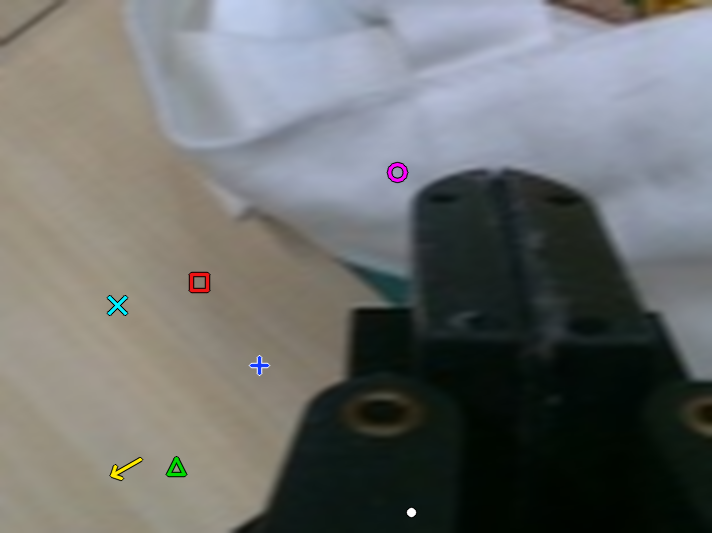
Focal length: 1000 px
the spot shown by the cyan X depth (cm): 22.1
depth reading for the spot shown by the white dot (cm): 6.2
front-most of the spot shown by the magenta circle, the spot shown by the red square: spot shown by the magenta circle
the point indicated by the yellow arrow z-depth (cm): 20.6
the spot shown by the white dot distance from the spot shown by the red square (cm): 16.4
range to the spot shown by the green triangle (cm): 20.6
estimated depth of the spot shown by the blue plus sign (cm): 21.3
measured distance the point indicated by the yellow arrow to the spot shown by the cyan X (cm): 3.7
